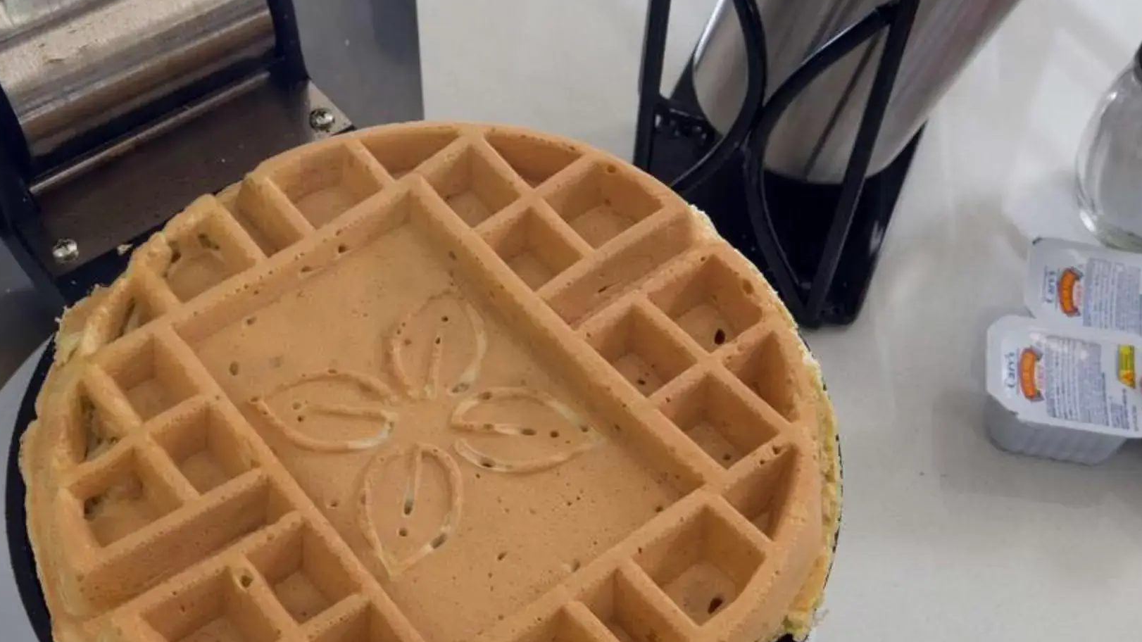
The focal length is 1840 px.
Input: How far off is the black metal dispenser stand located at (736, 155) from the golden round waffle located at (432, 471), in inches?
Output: 8.9 inches
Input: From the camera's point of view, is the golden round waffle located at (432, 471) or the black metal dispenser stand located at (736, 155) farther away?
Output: the black metal dispenser stand
